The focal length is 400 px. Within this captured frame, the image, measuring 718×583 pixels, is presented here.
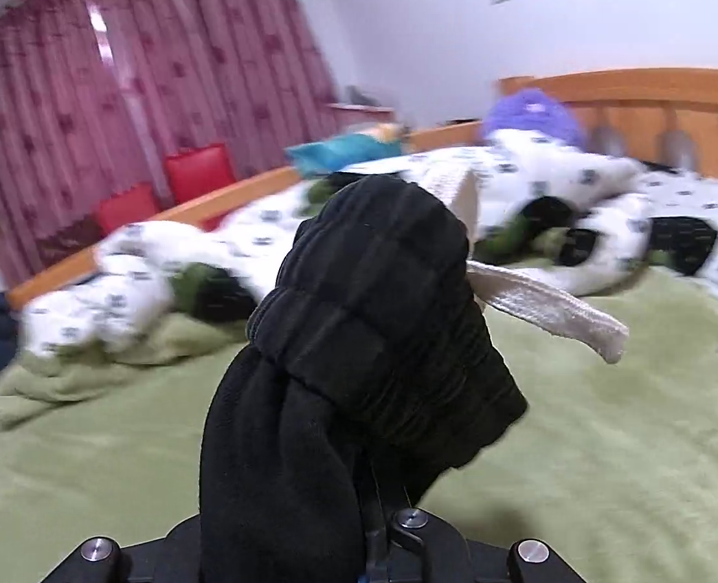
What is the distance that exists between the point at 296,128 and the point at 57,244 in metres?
1.625

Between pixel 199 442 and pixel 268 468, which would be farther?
pixel 199 442

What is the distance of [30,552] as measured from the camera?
288 mm

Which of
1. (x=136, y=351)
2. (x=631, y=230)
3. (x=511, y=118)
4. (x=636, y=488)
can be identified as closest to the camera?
(x=636, y=488)

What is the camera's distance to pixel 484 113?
1.449 meters

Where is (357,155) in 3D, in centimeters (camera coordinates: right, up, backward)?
(0.2, 34.2, -96.7)

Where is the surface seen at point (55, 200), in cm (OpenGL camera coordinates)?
(-175.2, 60.4, -182.1)

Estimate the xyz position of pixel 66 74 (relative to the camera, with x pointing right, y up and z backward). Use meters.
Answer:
(-1.641, 1.367, -1.630)

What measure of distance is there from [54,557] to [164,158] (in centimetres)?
219.8

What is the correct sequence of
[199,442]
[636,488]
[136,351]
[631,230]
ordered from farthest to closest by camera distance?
[136,351], [631,230], [199,442], [636,488]

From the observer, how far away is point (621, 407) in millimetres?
339

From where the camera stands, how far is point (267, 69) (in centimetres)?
213.5

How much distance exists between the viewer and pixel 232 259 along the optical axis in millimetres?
718

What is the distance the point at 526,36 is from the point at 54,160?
2.417 metres

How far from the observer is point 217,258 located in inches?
27.85

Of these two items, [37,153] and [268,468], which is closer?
[268,468]

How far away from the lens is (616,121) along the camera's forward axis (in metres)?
0.892

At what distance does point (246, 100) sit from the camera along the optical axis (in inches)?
84.28

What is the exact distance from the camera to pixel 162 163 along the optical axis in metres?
2.035

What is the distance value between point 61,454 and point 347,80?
99.06 inches

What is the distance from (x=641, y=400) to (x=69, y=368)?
3.050 ft

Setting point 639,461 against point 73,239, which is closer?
point 639,461

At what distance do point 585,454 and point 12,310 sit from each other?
1279 mm
